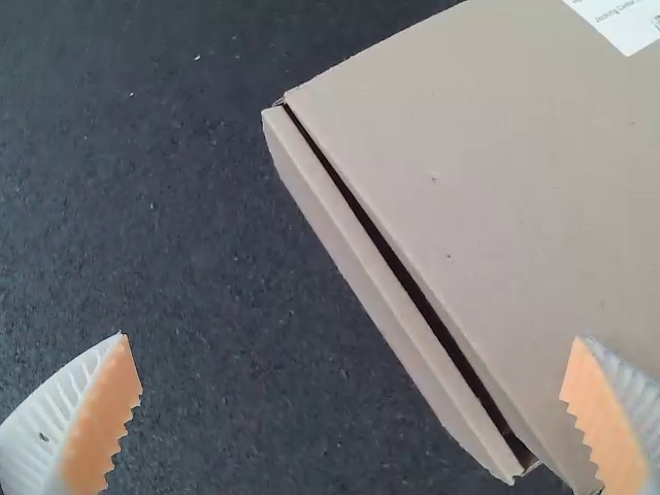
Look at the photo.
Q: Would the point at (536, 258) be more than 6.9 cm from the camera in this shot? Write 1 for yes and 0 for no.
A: 1
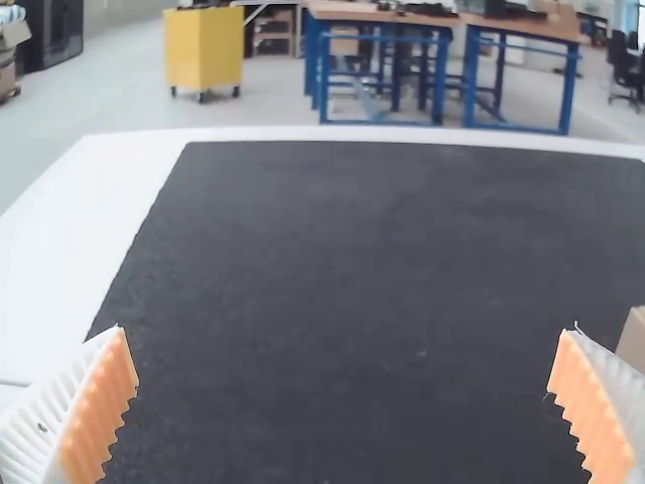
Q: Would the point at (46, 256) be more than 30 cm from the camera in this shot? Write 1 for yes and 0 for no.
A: 1
